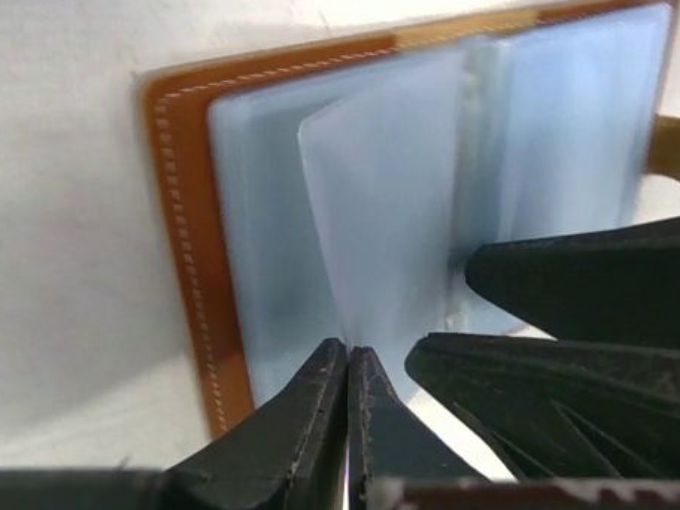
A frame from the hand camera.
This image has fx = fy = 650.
Question: how far away is the point at (134, 378) from the camera in this shot
Round it.
Answer: 15 cm.

Question: how far away is the point at (656, 403) from the camera in this shot
Round it.
Answer: 11 cm.

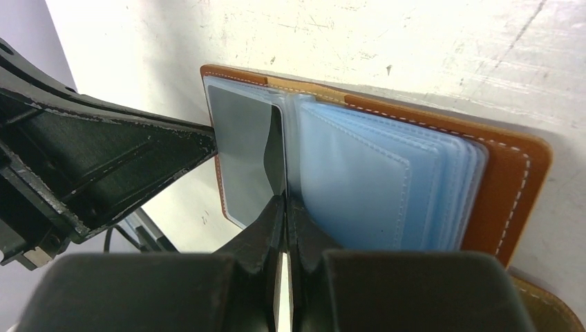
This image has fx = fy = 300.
Question: how far away is the point at (384, 148) from the camera in this shot
Round it.
Answer: 10 cm.

Question: how far away is the point at (345, 184) from the camera in this shot
Round it.
Answer: 12 cm.

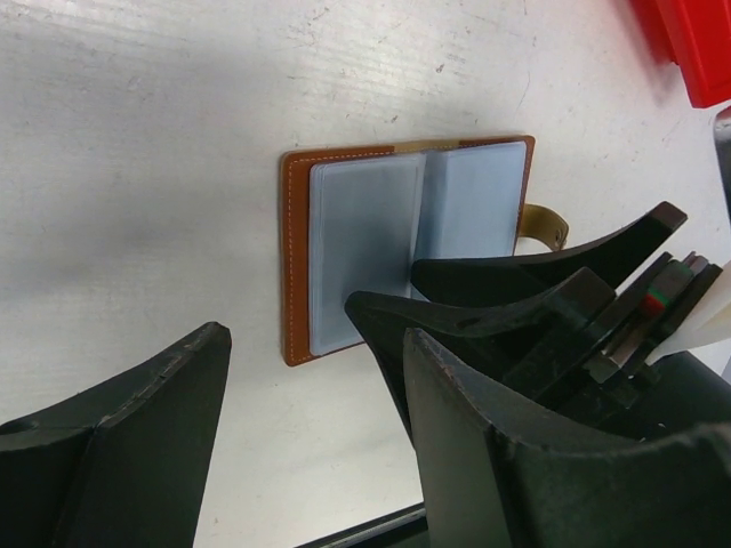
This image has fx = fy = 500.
Question: how far away is the point at (392, 504) from the camera in this shot
Round it.
Answer: 35 cm.

Question: how far away is the point at (599, 319) from the camera in this shot
Round it.
Answer: 14 cm.

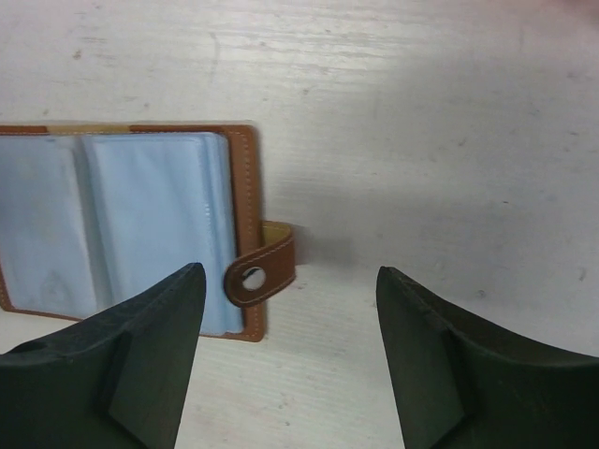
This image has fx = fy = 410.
Question: how far away is the point at (327, 275) from the camera in this shot
Round it.
Answer: 19 cm.

Question: how far away is the point at (86, 338) from the camera in this shot
Round it.
Answer: 8 cm.

